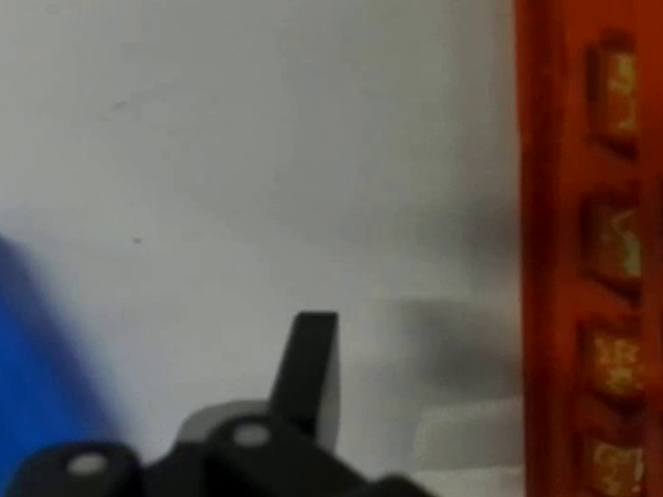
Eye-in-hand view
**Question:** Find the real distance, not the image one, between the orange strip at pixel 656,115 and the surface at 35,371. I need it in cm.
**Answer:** That's roughly 13.4 cm.

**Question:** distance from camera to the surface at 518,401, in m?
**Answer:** 0.201 m.

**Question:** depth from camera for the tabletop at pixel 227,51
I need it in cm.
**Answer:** Somewhere near 16.7 cm.

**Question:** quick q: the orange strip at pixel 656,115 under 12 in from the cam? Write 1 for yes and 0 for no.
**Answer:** 1

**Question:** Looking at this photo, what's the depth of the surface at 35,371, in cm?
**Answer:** Maybe 19.7 cm.

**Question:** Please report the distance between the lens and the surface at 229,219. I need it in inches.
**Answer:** Somewhere near 7.4 in.

